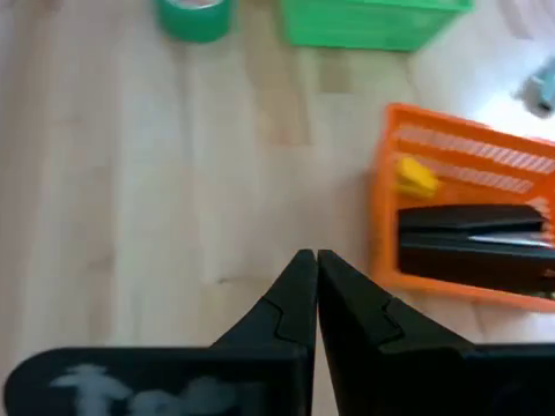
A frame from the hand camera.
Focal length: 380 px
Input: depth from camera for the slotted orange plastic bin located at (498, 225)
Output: Around 9.2 in.
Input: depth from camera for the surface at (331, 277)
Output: Around 3.4 in.
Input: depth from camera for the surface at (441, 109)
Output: Around 12.2 in.
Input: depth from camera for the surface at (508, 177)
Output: Around 10.4 in.
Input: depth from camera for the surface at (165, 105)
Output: Around 10.2 in.
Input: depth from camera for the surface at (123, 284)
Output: Around 8.2 in.
